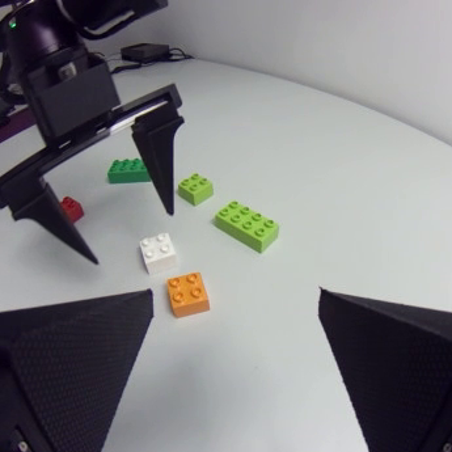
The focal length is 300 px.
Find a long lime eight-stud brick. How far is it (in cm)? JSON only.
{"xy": [239, 220], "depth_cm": 31.2}
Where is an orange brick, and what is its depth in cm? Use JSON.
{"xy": [186, 288], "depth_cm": 25.1}
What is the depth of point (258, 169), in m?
0.42
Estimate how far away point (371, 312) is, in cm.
7.7
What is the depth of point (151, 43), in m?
1.06
